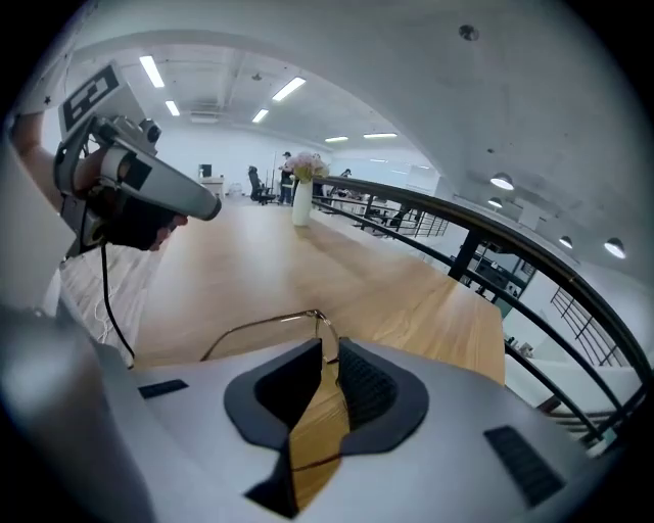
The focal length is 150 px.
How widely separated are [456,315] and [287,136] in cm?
690.1

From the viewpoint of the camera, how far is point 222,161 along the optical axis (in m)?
4.212

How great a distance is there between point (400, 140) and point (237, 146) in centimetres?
540.9

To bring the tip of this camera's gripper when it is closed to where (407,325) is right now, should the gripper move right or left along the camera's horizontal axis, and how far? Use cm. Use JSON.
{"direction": "right", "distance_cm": 15.1}

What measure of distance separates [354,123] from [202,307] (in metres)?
5.750

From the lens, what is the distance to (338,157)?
522.0 centimetres

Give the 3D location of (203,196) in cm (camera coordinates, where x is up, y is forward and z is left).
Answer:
(5.0, 9.2, 9.3)

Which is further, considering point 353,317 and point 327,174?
point 327,174

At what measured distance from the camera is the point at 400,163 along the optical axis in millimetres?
4255

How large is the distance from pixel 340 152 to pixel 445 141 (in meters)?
3.795

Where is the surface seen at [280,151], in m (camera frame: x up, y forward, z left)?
(4.189, 4.951, 1.781)

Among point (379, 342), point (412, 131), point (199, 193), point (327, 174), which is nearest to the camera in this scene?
point (199, 193)

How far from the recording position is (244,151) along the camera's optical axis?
4.416 m

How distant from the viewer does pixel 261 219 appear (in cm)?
64.1

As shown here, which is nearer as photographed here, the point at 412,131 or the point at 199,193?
the point at 199,193

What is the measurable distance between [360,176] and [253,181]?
11.740ft

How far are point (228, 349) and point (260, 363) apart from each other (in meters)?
0.141

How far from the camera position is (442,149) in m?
2.517

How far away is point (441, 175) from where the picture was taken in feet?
11.400

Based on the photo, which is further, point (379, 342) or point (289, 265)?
point (289, 265)

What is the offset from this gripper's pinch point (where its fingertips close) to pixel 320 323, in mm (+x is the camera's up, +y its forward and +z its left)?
(-40, 121, 4)

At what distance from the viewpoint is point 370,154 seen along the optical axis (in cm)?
464.3

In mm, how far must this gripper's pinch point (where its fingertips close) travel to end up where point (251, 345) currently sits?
121

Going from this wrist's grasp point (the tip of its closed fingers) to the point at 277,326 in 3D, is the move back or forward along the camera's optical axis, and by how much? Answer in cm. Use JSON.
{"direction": "forward", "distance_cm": 9.9}

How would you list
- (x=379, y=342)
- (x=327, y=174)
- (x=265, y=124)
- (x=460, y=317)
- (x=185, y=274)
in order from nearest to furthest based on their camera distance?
(x=379, y=342) → (x=185, y=274) → (x=460, y=317) → (x=327, y=174) → (x=265, y=124)

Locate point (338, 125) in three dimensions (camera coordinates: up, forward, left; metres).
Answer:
(4.597, 4.139, -0.364)

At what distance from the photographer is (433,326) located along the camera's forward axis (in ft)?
0.845
